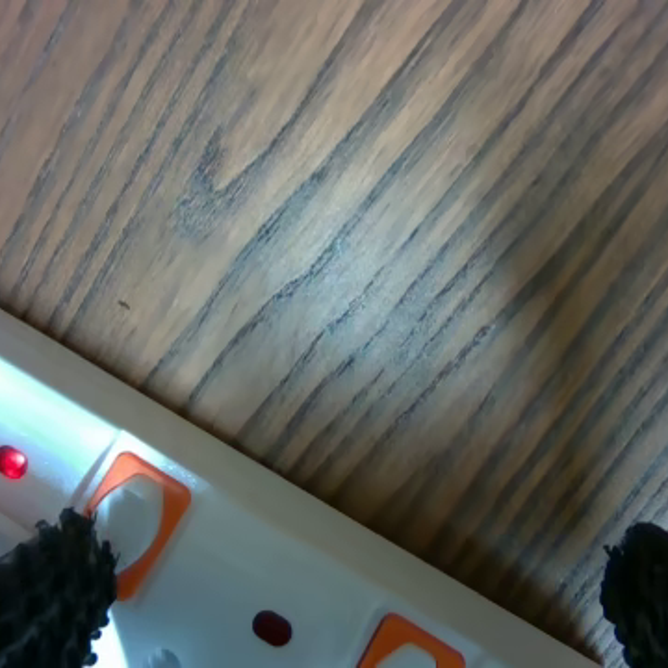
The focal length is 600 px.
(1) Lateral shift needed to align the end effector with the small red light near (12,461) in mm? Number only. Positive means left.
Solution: 63
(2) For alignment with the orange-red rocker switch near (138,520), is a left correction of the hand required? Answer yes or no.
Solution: Yes
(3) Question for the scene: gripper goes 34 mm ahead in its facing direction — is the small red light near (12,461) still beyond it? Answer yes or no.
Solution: No
